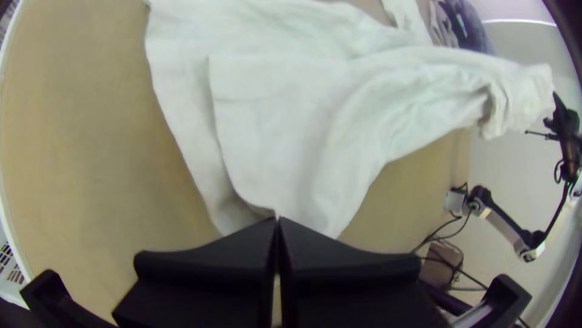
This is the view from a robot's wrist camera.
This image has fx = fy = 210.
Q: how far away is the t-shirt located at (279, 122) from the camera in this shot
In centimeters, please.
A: ~19.3 cm
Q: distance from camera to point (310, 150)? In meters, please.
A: ~0.198 m
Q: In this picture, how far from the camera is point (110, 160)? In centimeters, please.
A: ~14.4 cm
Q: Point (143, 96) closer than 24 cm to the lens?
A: yes
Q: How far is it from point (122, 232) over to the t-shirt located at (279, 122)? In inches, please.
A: ~7.4 in
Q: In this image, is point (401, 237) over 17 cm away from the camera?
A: yes
